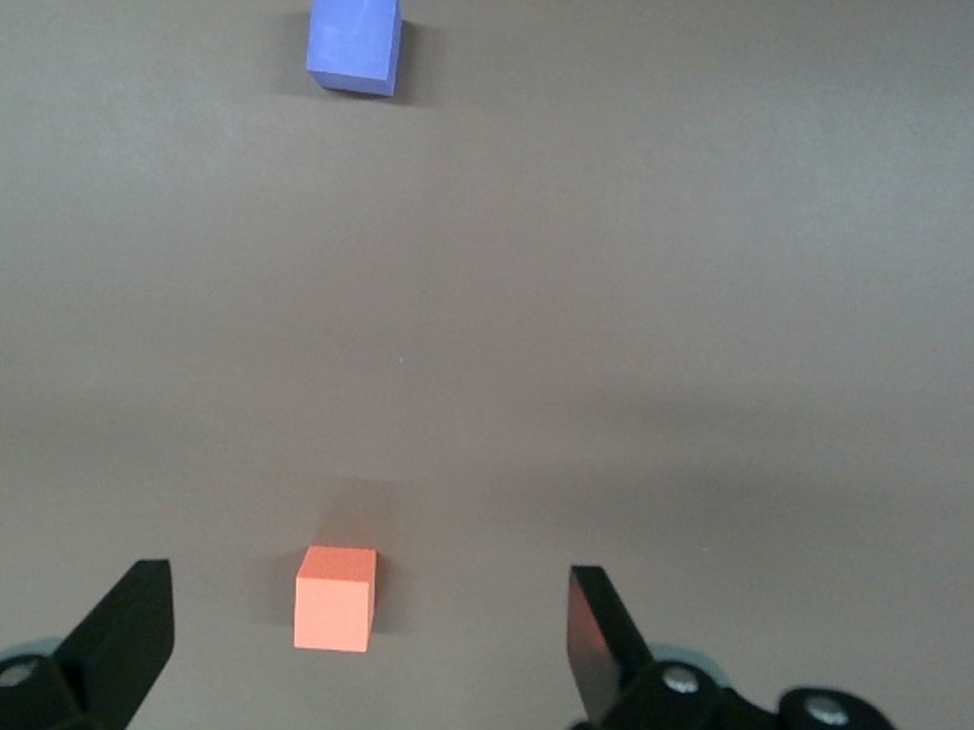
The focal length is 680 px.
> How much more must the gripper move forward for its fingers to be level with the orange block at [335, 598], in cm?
roughly 36.5 cm
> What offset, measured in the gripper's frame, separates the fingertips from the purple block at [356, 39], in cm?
left 3.2 cm / up 23.0 cm / forward 34.3 cm
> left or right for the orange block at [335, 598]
left
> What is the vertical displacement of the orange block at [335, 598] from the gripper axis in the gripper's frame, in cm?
down 20.2 cm
